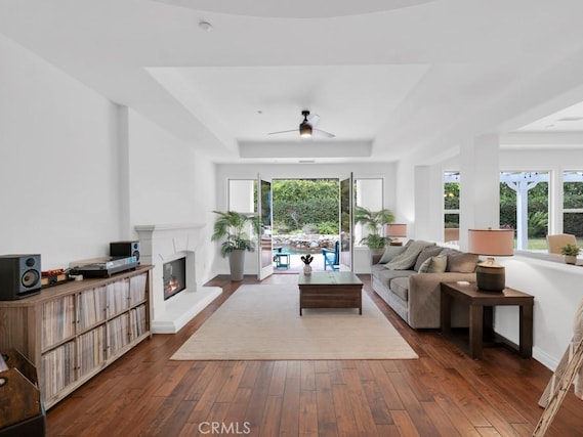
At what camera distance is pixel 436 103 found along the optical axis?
379cm

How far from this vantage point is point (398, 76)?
135 inches

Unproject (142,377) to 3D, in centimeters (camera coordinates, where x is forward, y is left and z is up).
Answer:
(279, 124, -133)

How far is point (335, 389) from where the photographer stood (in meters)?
2.52

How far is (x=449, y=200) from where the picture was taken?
6.56m

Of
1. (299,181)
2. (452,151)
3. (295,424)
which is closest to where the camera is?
(295,424)

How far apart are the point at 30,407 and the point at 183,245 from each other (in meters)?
3.09

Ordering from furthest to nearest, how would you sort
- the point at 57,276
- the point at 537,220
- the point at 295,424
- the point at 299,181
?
the point at 299,181 → the point at 537,220 → the point at 57,276 → the point at 295,424

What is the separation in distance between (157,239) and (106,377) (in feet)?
5.38

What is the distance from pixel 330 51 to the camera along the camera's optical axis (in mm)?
2429

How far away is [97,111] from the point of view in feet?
11.2

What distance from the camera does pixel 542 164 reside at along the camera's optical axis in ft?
19.8

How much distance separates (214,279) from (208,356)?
3.89m

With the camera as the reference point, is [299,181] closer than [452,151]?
No

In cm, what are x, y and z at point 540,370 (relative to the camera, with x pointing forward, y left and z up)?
(273, -214, -131)

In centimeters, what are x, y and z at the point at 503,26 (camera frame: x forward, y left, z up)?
(207, -137, 125)

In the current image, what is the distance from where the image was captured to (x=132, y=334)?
3.36 metres

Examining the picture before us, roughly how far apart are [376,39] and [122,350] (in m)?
3.44

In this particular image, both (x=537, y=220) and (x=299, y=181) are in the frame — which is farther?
(x=299, y=181)

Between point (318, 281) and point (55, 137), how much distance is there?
3218mm

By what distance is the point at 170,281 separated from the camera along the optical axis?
15.9 ft

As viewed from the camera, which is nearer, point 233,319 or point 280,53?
point 280,53

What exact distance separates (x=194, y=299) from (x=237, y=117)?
2.78m
